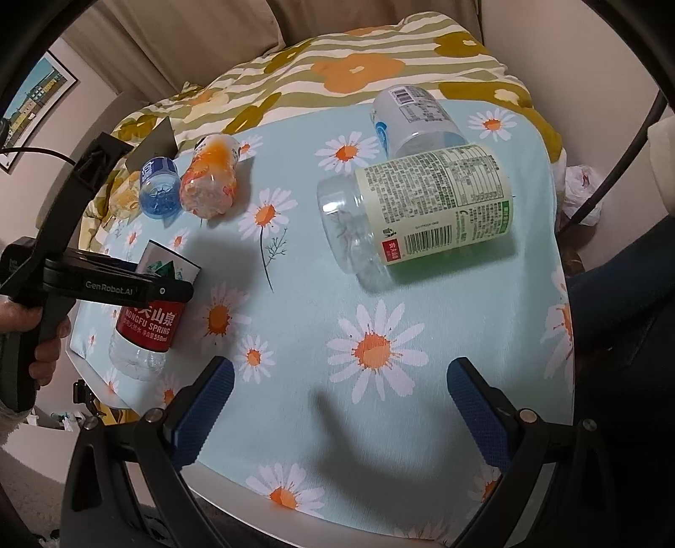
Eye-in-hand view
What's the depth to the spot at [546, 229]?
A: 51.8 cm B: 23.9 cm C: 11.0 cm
C
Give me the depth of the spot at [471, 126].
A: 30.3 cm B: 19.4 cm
B
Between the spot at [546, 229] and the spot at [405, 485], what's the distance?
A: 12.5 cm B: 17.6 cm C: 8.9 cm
B
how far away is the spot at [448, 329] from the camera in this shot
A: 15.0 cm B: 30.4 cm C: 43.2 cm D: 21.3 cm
A
